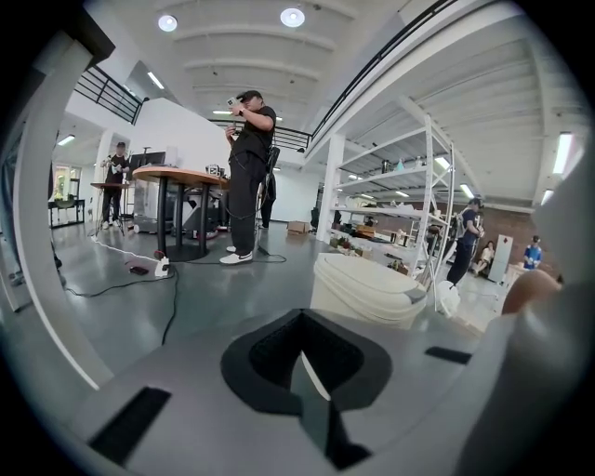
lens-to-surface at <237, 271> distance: 1.09m.
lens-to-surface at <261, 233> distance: 2.95m.
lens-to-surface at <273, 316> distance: 0.67m.
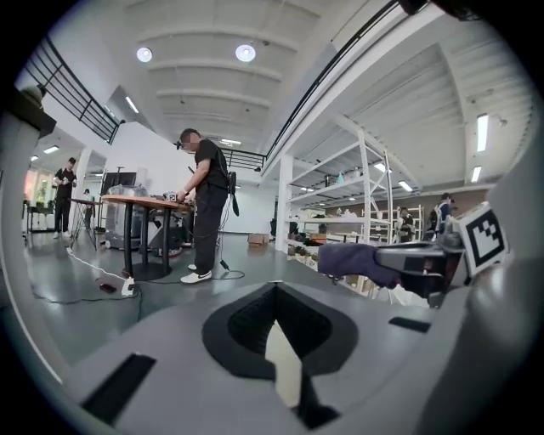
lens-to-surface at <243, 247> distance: 3.01m.
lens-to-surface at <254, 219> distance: 6.01m.
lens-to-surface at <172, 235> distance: 1.71m.
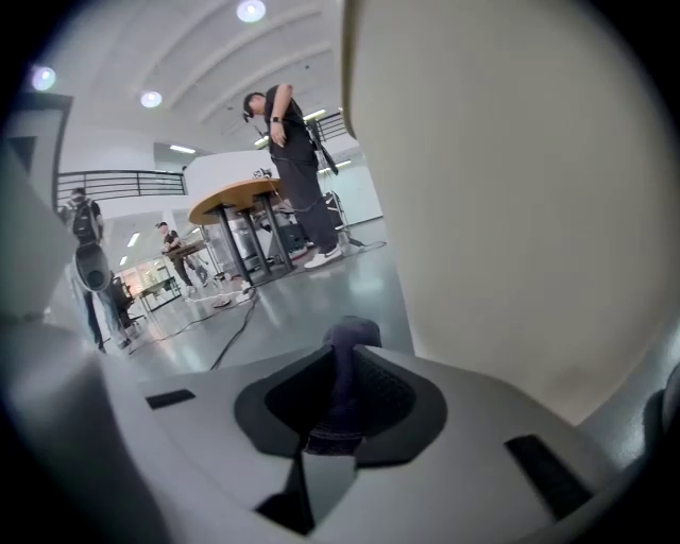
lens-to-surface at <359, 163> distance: 4.99m.
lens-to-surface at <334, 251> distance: 1.19m.
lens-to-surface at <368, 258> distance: 1.04m.
